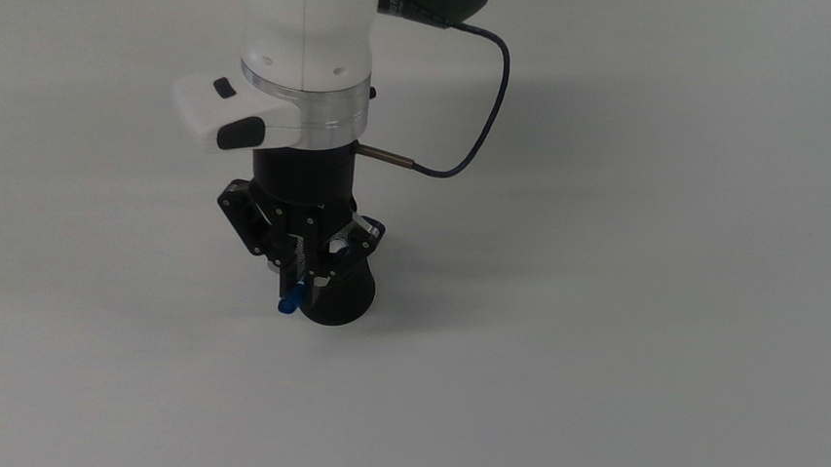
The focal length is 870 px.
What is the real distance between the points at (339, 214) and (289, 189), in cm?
5.0
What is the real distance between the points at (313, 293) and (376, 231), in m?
0.092
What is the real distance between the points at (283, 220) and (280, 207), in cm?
1.1
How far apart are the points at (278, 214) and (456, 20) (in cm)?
20.2
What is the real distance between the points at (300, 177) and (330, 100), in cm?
7.1
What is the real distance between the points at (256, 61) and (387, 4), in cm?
11.4
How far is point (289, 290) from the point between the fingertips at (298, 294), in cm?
1.0
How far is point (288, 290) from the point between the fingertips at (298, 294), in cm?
1.1
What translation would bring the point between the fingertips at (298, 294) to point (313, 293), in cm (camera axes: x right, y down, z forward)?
1.6, -0.1, -1.5
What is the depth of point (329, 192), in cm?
64.7
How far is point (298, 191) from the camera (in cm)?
63.6
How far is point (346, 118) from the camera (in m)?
0.601
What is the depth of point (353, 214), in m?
0.688
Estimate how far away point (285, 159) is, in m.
0.618
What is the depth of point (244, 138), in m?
0.581
